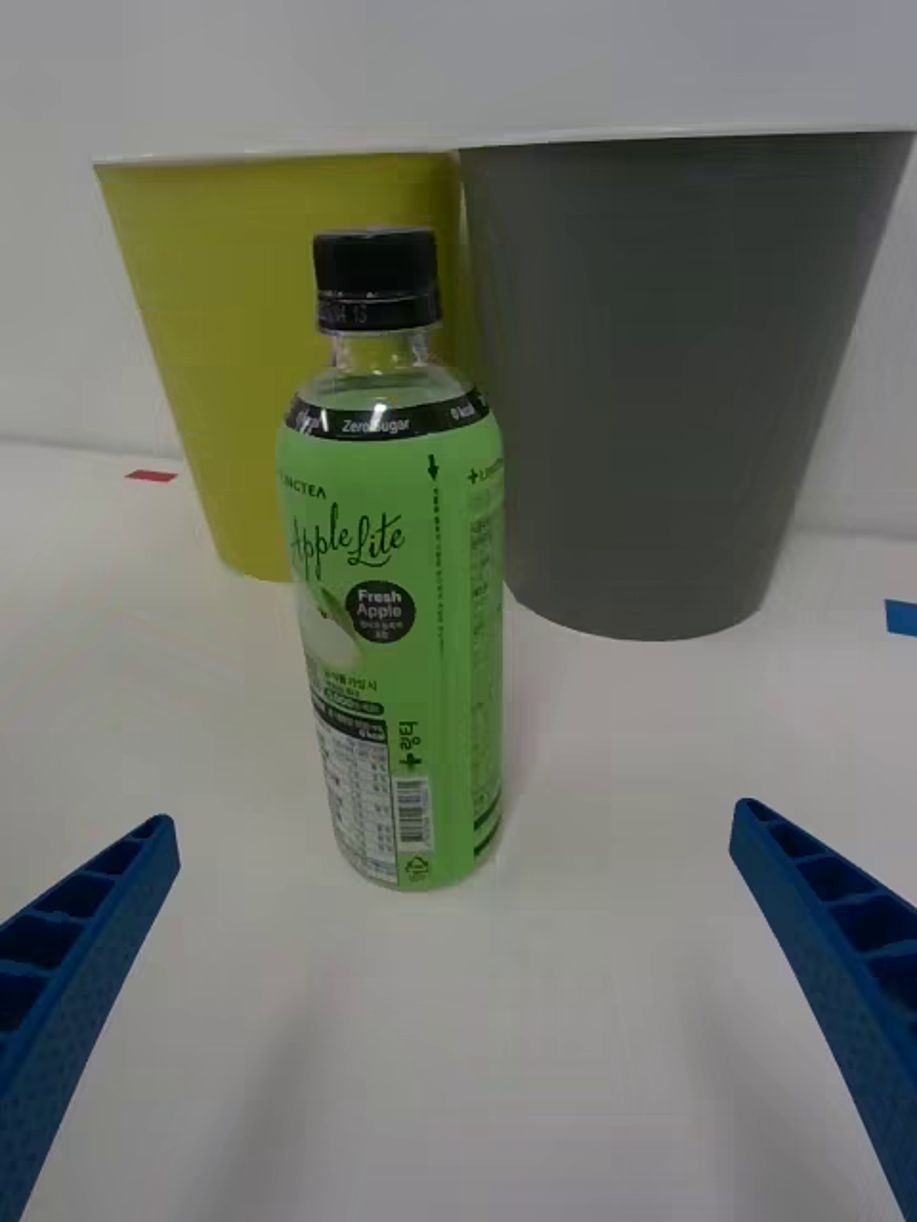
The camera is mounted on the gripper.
the bottle located at 392,575 est. width = 60 mm
